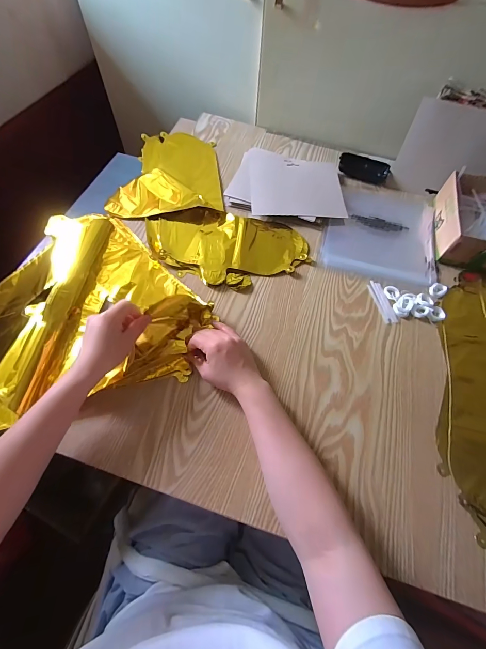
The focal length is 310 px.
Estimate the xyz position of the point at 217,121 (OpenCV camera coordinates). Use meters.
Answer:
(-0.064, -0.510, 0.777)

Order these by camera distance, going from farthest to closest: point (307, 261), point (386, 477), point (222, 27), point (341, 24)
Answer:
point (222, 27) → point (341, 24) → point (307, 261) → point (386, 477)

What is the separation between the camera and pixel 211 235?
0.59 metres

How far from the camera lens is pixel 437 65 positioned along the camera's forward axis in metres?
0.62

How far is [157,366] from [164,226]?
28.5 cm

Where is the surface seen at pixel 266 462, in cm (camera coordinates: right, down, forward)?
(2.9, 16.9, 37.8)

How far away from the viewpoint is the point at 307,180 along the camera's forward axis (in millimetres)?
673

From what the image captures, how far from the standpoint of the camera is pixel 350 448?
0.43m

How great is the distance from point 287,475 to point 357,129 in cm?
83.4

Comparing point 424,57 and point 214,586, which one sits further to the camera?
point 424,57

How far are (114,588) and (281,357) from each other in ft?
1.42

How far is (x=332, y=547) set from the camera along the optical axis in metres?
0.31

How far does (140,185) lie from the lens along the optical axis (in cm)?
64.7

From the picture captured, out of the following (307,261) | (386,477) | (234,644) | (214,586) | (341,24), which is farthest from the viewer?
(341,24)

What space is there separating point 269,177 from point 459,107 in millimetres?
385

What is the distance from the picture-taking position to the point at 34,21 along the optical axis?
82.6 centimetres

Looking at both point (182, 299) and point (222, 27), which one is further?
point (222, 27)

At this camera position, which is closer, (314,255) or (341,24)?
(314,255)

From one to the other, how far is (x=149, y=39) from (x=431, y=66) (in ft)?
2.40

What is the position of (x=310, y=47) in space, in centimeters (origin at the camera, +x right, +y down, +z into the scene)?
(16.0, -65.4, 73.1)

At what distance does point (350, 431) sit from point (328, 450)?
4.2 cm

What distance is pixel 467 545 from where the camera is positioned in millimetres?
383

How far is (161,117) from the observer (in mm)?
1000
